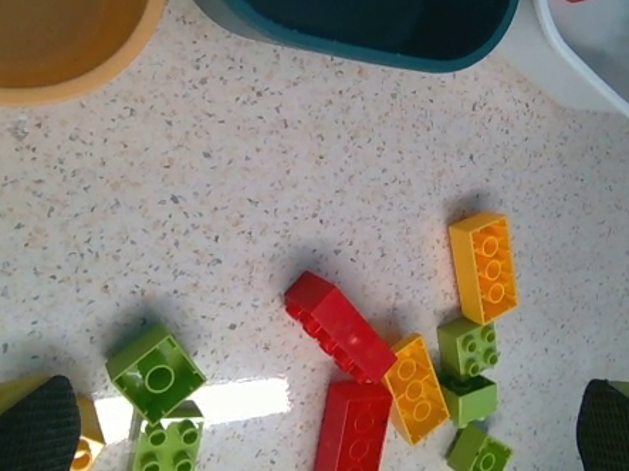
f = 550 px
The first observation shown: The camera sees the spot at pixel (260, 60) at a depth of 272 mm.
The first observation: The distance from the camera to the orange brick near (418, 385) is 335 mm.
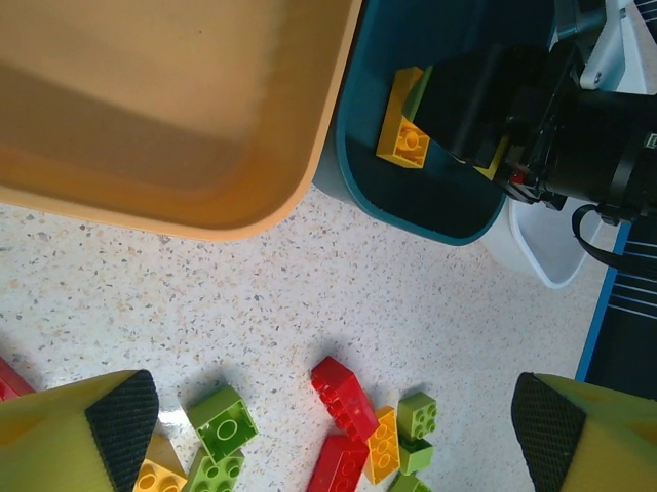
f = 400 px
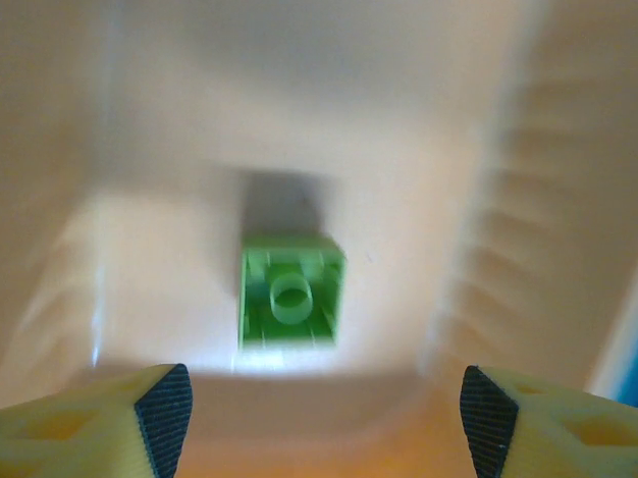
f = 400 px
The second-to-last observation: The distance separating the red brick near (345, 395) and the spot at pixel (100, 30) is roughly 261 mm.
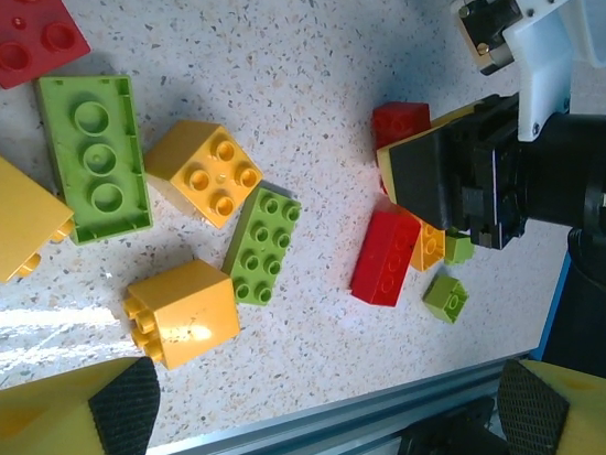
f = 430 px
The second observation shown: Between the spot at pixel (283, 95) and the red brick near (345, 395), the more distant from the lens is the red brick near (345, 395).
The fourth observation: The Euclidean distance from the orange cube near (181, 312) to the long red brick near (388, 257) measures 155 mm.
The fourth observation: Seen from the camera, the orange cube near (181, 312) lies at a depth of 189 mm.
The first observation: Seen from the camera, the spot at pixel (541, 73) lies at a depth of 326 mm.
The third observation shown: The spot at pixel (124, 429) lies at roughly 65 mm from the camera.
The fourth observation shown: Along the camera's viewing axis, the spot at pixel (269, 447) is 298 mm out.
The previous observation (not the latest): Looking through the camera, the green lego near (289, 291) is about 130 mm away.
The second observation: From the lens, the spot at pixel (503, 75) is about 210 mm away.
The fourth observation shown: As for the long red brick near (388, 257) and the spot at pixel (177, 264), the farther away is the long red brick near (388, 257).
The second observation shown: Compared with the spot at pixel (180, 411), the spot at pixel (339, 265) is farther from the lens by 54 mm.
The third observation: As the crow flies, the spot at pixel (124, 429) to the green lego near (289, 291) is 70 mm.
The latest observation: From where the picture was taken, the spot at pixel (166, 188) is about 181 mm away.
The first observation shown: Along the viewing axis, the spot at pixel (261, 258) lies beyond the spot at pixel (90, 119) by 52 mm.
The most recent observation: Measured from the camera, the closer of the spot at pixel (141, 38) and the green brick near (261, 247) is the spot at pixel (141, 38).
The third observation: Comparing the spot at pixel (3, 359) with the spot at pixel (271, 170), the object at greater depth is the spot at pixel (271, 170).
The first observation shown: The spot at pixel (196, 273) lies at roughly 277 mm from the camera.
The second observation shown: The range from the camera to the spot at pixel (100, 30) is 186 mm.
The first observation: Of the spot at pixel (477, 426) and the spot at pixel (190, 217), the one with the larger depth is the spot at pixel (477, 426).
